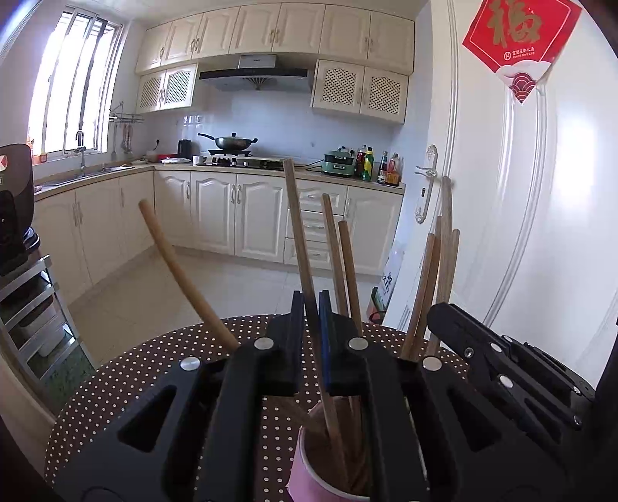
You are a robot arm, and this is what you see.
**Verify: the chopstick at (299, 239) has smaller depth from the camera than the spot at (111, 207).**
Yep.

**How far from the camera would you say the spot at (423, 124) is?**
About 1.28 meters.

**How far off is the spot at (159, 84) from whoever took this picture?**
About 1.53 meters.

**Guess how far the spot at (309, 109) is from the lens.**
About 1.84 meters.

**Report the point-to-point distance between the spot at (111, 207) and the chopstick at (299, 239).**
About 1.72 meters.

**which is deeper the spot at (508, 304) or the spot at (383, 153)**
The spot at (383, 153).

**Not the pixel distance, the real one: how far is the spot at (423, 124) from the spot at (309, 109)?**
About 0.99 meters.

